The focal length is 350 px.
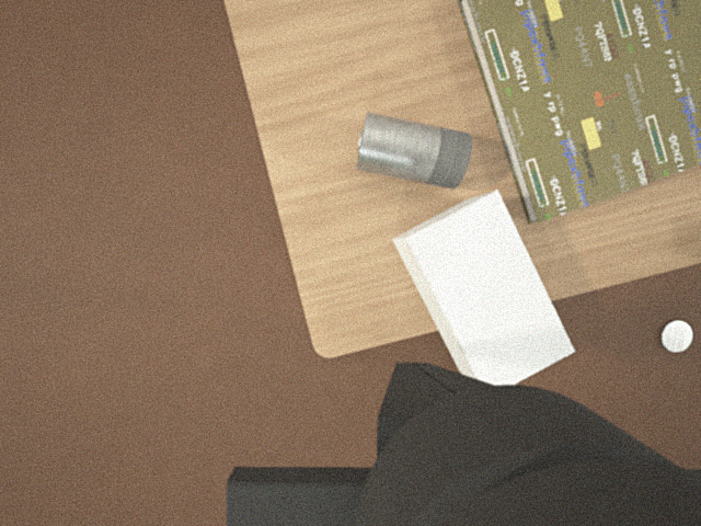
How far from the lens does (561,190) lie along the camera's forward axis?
21.8 centimetres

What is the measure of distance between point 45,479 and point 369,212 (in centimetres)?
27.3

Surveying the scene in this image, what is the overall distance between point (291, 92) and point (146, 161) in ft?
0.330

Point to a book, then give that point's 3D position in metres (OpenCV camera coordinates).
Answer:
(589, 93), at (0.148, -0.105, 0.215)

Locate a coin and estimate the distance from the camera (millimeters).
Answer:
[676,335], 239 millimeters

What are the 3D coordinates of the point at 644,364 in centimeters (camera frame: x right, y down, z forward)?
(20.4, 7.0, 24.2)

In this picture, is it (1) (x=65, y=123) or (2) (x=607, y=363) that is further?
(2) (x=607, y=363)

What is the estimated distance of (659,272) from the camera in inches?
9.32

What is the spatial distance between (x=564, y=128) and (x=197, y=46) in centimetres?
23.2

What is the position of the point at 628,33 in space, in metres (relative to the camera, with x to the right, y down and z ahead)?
(0.171, -0.141, 0.214)

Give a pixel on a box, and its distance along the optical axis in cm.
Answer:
(484, 292), 18.6 cm

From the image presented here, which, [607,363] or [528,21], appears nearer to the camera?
[528,21]

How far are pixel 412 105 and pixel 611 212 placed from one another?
0.151 metres

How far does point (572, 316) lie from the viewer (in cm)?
23.7

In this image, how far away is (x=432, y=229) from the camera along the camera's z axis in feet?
0.599

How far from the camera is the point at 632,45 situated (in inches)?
8.44

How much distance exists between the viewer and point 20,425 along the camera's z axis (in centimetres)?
22.3

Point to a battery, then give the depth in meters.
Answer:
(413,150), 0.191 meters

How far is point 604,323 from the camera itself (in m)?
0.238

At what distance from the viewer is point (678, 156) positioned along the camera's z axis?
220 millimetres
